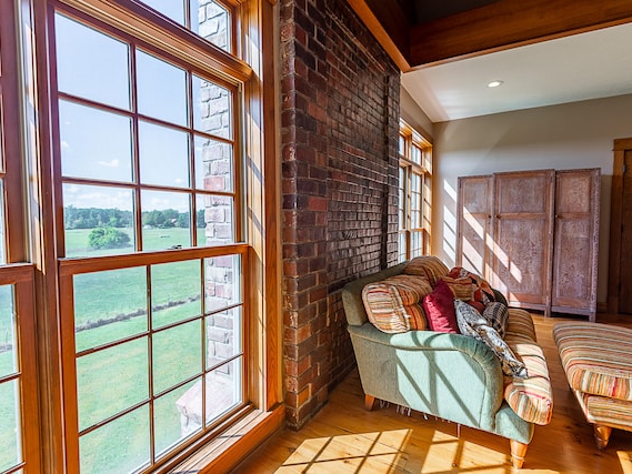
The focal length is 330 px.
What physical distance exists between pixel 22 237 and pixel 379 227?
2.50 m

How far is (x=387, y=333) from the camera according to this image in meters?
1.92

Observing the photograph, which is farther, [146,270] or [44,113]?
[146,270]

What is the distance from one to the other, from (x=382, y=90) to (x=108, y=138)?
2.40 metres

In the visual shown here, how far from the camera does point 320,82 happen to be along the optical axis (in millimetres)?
2015

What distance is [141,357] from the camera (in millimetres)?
1325

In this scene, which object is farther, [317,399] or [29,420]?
[317,399]

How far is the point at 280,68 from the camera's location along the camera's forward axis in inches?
71.1

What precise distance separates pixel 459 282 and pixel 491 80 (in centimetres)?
254

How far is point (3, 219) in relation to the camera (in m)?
0.97

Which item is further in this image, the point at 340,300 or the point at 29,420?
the point at 340,300

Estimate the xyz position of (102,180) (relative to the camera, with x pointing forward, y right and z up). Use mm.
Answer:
(1200, -769, 205)

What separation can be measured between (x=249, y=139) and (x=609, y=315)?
4989 mm

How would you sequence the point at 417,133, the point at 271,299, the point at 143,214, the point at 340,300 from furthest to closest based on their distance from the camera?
the point at 417,133
the point at 340,300
the point at 271,299
the point at 143,214

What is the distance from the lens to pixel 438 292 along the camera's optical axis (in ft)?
6.67

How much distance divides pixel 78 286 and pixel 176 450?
0.86 metres

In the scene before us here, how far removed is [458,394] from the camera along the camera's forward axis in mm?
1717

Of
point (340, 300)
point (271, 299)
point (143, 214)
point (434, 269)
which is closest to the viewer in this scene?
point (143, 214)

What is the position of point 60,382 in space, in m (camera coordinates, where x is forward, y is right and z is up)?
(1.06, -0.81, -0.46)

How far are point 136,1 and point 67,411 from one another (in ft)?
4.71

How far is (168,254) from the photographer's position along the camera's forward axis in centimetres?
139

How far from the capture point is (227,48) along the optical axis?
1.70 meters

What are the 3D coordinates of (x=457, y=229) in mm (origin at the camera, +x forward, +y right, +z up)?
(4564, 1994, 111)
